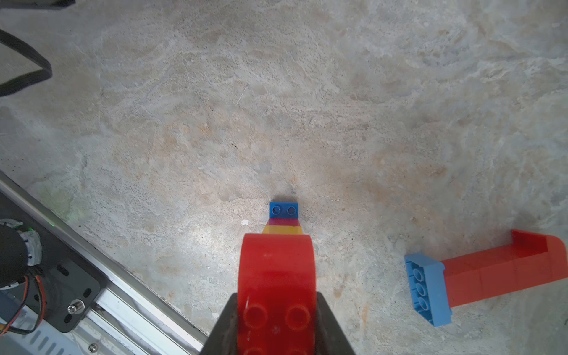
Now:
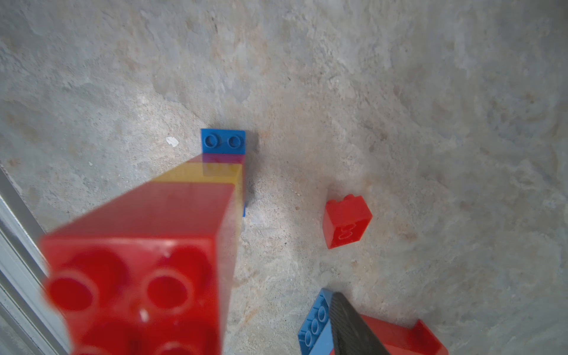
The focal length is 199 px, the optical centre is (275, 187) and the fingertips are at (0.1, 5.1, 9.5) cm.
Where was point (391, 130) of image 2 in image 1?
[368, 118]
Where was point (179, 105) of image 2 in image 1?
[238, 199]
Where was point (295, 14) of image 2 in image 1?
[270, 109]
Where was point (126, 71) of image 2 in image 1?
[204, 202]
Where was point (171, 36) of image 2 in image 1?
[217, 168]
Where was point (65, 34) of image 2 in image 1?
[170, 205]
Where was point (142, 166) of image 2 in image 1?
[236, 248]
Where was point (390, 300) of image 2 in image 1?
[469, 230]
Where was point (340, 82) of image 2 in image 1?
[317, 119]
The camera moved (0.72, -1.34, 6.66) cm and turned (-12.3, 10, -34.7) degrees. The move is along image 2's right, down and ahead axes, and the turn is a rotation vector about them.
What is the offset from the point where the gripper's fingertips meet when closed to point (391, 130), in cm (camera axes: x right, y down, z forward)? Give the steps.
In image 1: (368, 118)
Lens distortion: small, but non-square pixels can throw off triangulation
Estimated depth ≈ 17.5 cm
Right of the camera ≈ 10.2 cm
Down from the camera ≈ -4.7 cm
Offset = (right, down, depth) - fingertips = (10.2, -4.7, 17.5) - (0.1, 5.1, 9.5) = (10.1, -9.8, 8.0) cm
Between the fingers? no
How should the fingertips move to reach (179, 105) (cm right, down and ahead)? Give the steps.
In image 1: (238, 199)
Lens distortion: small
Corrected for the turn = (238, 199) rotated by (12.3, -10, 34.7) degrees = (214, 122)
Parallax in x = 214 - 179 = 35 px
Pixels from centre = 214 - 275 = -61 px
Depth = (focal length * move right - pixels from centre * move ahead) / parallax = (199 * 0.72 - (-61) * 6.66) / 35 = (143.28 - (-406.26)) / 35 = 549.54 / 35 = 15.7 cm
Right of the camera ≈ -7.6 cm
Down from the camera ≈ -6.0 cm
Offset = (right, down, depth) - fingertips = (-7.6, -6.0, 15.7) - (0.1, 5.1, 9.5) = (-7.7, -11.1, 6.2) cm
Between the fingers? no
